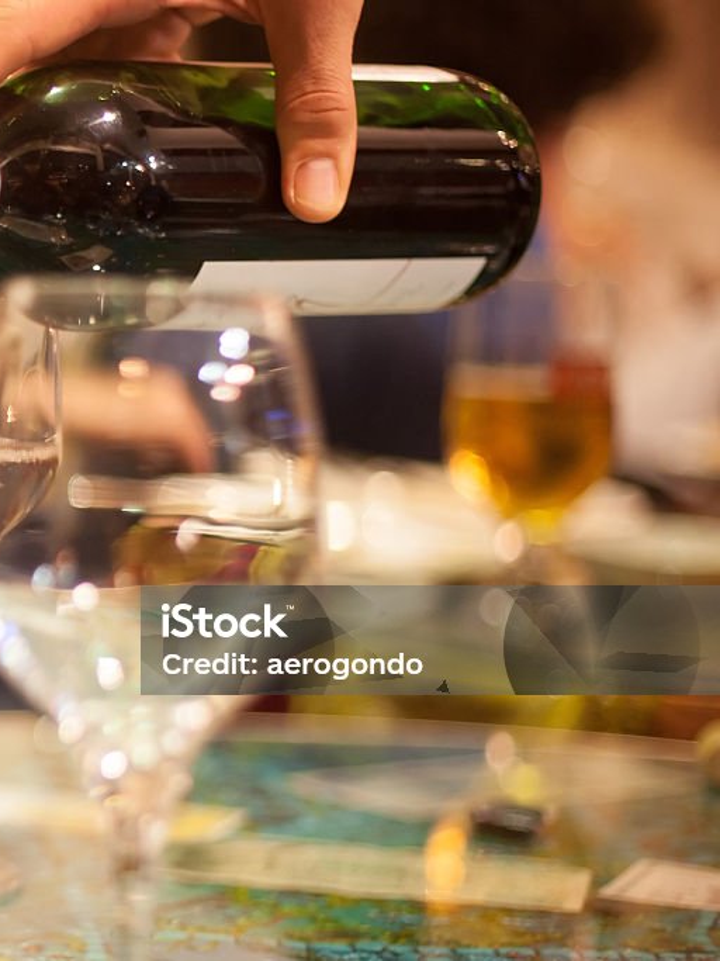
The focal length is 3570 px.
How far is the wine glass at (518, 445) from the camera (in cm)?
151.8
